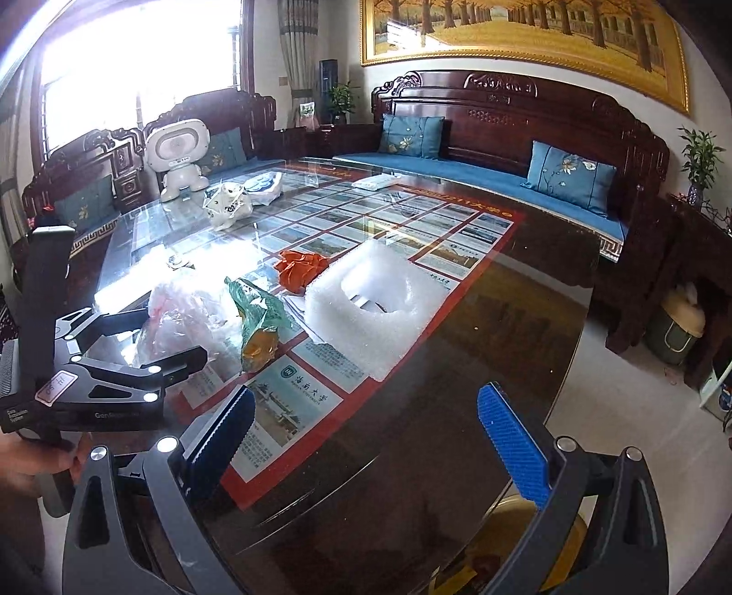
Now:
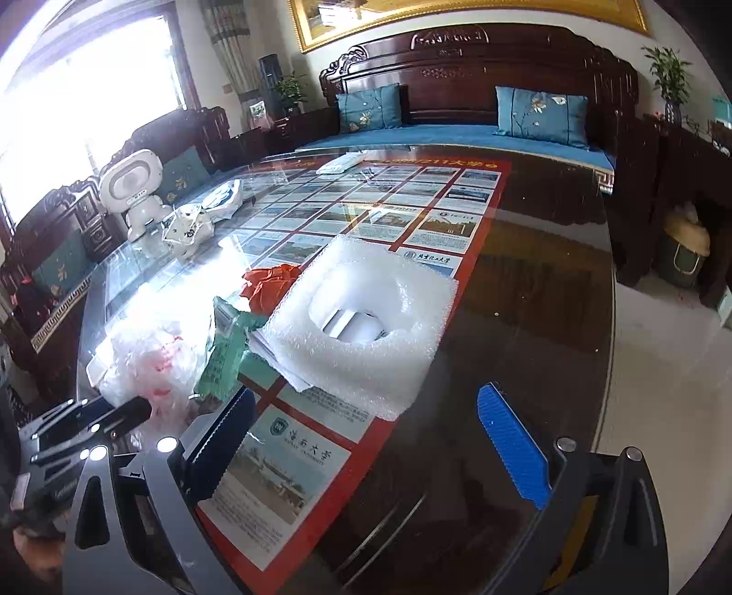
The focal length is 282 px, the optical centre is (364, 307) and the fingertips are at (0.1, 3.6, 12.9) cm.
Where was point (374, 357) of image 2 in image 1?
[382, 322]
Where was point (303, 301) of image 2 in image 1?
[339, 275]
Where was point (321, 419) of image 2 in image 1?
[324, 372]
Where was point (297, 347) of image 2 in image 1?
[329, 303]
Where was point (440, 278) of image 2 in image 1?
[440, 288]
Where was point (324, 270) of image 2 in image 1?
[357, 259]
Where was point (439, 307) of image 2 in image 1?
[432, 304]
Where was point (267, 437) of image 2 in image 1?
[277, 378]
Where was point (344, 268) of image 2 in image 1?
[371, 262]
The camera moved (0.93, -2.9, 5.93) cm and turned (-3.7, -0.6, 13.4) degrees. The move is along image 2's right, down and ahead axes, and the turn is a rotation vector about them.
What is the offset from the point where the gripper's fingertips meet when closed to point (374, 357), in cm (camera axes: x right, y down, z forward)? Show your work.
Same point in image 1: (382, 322)
Lens distortion: small
With the camera's turn undone = (382, 322) rotated by (3.7, 0.6, -13.4) degrees = (386, 299)
Parallax in y = 299 - 357 = -58 px
Pixels from centre = 299 - 307 = -8 px
Depth = (focal length * move down - pixels from centre * move ahead) / parallax = (282 * (-2.9) - (-8) * 5.93) / (-58) = (-817.8 - (-47.44)) / (-58) = -770.36 / (-58) = 13.3 cm
Right of the camera = (x - centre x) * depth / focal length = (374 - 364) * 13.3 / 282 = 0.5 cm
Down from the camera = (y - centre y) * depth / focal length = (357 - 307) * 13.3 / 282 = 2.4 cm
From the fingertips = (right, down, depth) - fingertips = (0.5, 2.4, 13.3) - (0.1, 3.6, 12.9) = (0.4, -1.2, 0.4) cm
Would closing now pinch that exact spot? maybe
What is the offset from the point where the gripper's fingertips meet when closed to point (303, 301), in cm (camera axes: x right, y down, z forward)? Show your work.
Same point in image 1: (339, 275)
Lens distortion: small
With the camera's turn undone = (339, 275) rotated by (3.7, 0.6, -13.4) degrees = (333, 263)
Parallax in y = 263 - 301 = -38 px
Pixels from centre = 263 - 307 = -44 px
Depth = (focal length * move down - pixels from centre * move ahead) / parallax = (282 * (-2.9) - (-44) * 5.93) / (-38) = (-817.8 - (-260.92)) / (-38) = -556.88 / (-38) = 14.7 cm
Right of the camera = (x - centre x) * depth / focal length = (303 - 364) * 14.7 / 282 = -3.2 cm
Down from the camera = (y - centre y) * depth / focal length = (301 - 307) * 14.7 / 282 = -0.3 cm
From the fingertips = (right, down, depth) - fingertips = (-3.2, -0.3, 14.7) - (0.1, 3.6, 12.9) = (-3.3, -3.9, 1.8) cm
Would closing now pinch that exact spot? no
